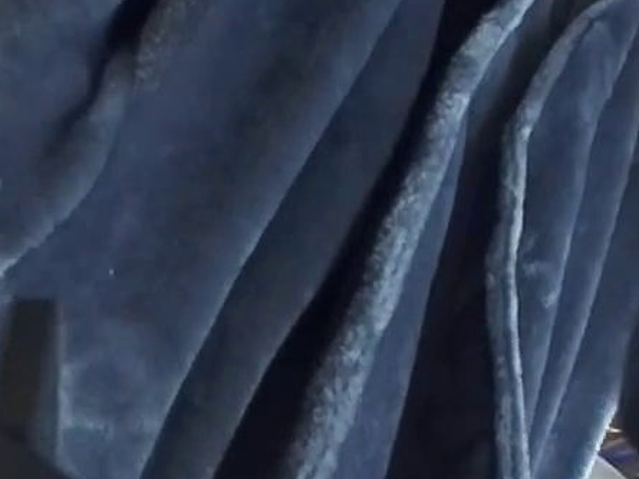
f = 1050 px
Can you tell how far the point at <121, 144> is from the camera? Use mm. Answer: Roughly 260 millimeters from the viewpoint.
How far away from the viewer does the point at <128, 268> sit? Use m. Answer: 0.260 meters from the camera.
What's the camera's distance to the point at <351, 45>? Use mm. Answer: Around 363 millimeters.
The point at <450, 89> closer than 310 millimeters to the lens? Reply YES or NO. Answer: NO
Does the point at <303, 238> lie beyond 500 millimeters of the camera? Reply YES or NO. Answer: NO
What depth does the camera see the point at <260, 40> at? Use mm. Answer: 337 millimeters from the camera.
